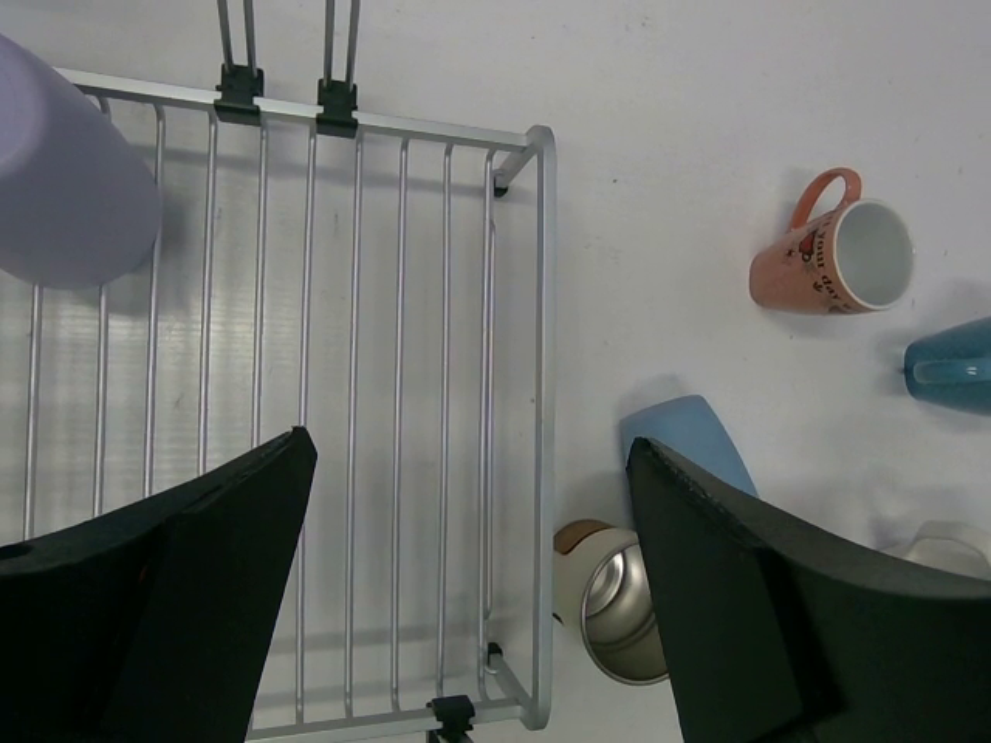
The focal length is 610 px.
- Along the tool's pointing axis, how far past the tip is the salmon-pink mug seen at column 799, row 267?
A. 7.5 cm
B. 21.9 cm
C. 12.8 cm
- B
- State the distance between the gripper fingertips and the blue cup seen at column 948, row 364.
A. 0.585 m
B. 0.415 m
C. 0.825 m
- B
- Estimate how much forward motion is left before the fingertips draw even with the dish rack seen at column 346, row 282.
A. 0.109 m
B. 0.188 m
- B
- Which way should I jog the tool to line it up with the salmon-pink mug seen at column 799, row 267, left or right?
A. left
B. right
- B
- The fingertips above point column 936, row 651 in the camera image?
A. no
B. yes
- B
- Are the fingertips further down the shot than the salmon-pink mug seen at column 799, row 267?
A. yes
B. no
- A
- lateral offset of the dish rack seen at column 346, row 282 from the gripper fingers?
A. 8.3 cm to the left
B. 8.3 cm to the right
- A
